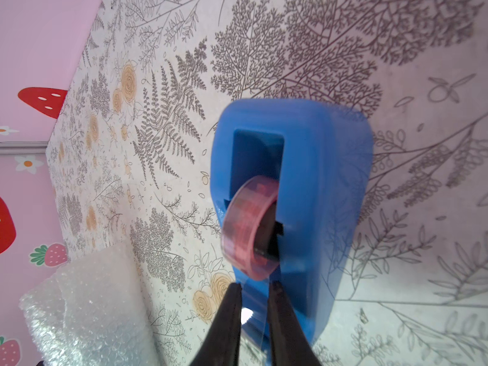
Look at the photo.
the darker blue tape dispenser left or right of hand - right
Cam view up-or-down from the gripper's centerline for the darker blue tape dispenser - up
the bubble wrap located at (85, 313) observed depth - 23 cm
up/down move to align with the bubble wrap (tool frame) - 14 cm down
